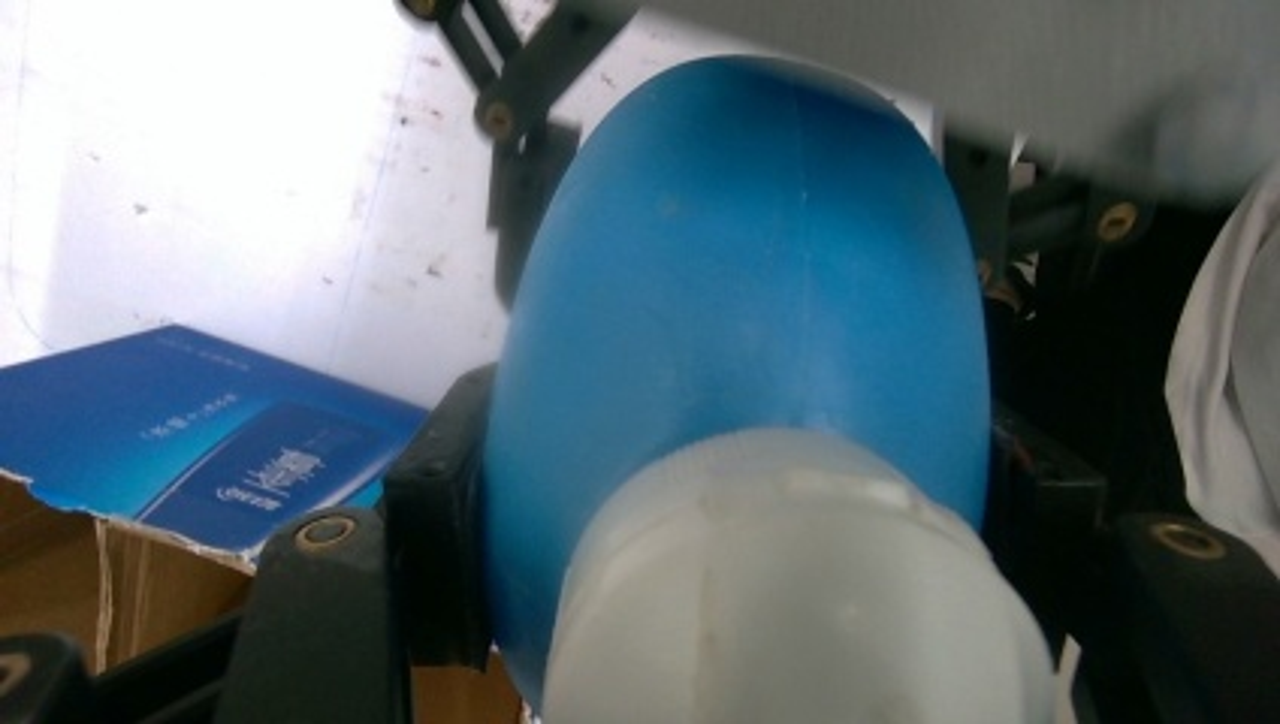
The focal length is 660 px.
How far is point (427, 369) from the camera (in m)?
0.362
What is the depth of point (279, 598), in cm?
6.0
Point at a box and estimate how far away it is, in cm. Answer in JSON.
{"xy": [179, 441], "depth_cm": 25.9}
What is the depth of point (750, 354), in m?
0.068
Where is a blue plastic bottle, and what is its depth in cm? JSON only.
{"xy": [750, 297], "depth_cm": 6.9}
